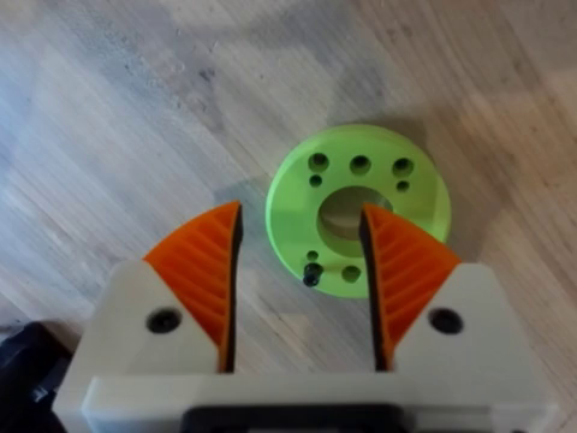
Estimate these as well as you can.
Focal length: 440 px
spatial distance pixel (x=547, y=297) to pixel (x=498, y=375) (cm): 15.3
pixel (x=335, y=326) / pixel (x=459, y=211) distance (cm): 10.0
farther object (pixel (x=547, y=297) | pixel (x=479, y=282)): pixel (x=547, y=297)
dist pixel (x=400, y=132) to pixel (x=479, y=282) (cm): 9.8
